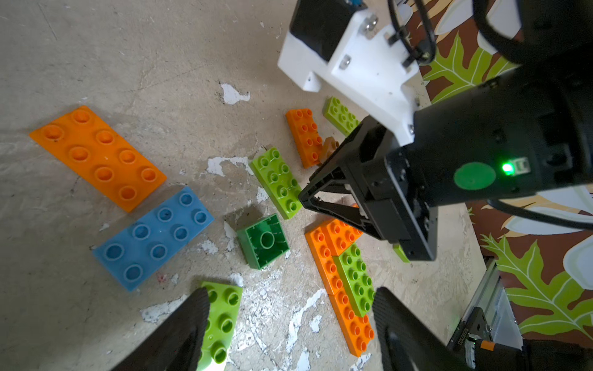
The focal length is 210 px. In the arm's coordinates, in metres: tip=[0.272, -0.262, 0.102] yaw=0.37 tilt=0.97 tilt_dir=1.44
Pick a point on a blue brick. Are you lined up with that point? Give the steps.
Blue brick: pixel (134, 253)
Where the gripper would land if lowered vertically: (233, 284)
Gap right in the picture ≈ -0.065 m
Gap up in the picture ≈ 0.021 m
Picture right, in the arm's axes = (cos(yaw), sin(yaw)) = (cos(0.37), sin(0.37)) = (0.932, 0.362)
Picture up, in the arm's axes = (-sin(yaw), cos(yaw)) = (-0.362, 0.932)
Move = gap right × picture right + gap up × picture up = -0.065 × (0.932, 0.362) + 0.021 × (-0.362, 0.932) = (-0.068, -0.004) m
New position = tip + move = (0.272, -0.262) + (-0.068, -0.004) = (0.204, -0.266) m
Length of the move = √((-0.068)² + (-0.004)²) = 0.068 m
Lined up (within 0.02 m)? 0.068 ≥ 0.02, so no
